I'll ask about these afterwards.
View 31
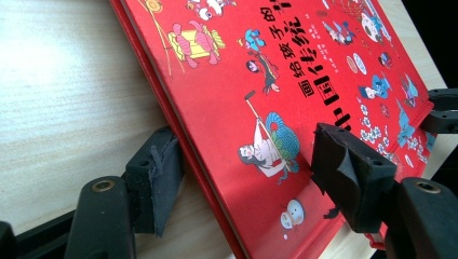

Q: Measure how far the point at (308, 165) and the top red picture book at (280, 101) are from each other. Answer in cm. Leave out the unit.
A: 3.2
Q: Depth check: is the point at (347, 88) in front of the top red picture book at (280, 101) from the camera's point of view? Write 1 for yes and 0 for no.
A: 0
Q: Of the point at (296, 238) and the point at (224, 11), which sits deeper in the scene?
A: point at (224, 11)
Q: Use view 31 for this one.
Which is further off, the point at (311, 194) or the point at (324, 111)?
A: point at (324, 111)
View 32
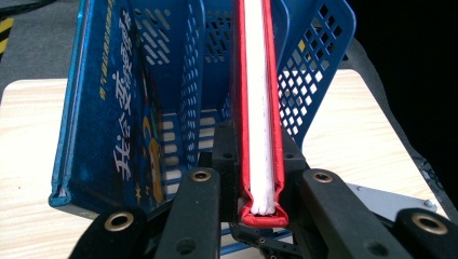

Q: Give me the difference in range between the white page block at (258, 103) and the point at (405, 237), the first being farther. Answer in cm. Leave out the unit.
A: 2.9
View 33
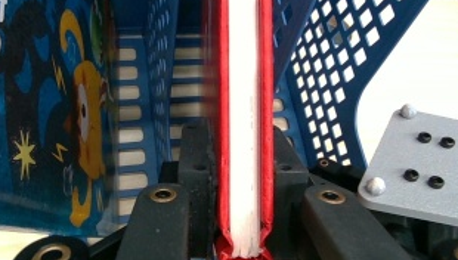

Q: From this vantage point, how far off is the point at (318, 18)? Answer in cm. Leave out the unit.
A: 32.7
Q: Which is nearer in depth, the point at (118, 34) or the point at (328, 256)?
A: point at (328, 256)
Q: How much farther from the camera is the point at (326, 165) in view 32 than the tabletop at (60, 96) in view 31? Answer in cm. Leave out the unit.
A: 37.5
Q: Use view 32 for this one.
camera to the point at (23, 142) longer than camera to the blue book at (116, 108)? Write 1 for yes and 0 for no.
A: 1
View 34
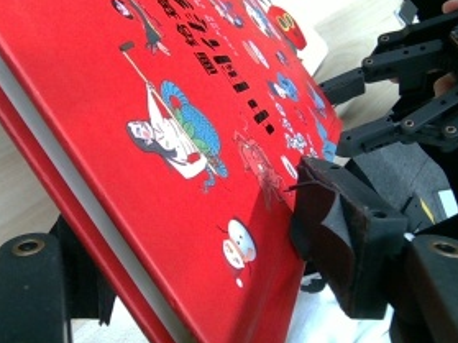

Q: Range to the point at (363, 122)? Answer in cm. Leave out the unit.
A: 33.4
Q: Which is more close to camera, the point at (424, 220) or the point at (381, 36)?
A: point at (381, 36)
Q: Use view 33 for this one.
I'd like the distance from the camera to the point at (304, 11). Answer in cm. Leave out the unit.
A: 20.3
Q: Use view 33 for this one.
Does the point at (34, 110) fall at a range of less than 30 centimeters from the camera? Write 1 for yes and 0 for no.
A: 1
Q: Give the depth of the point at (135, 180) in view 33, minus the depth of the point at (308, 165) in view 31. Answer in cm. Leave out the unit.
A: 20.0
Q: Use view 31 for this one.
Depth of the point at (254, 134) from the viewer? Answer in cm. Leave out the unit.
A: 9.4
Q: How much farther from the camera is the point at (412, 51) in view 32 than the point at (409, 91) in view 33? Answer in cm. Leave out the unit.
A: 71.1
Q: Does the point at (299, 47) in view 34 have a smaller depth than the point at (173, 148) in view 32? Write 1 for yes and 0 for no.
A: 1
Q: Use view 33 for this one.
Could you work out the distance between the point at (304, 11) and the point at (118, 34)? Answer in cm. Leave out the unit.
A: 22.8
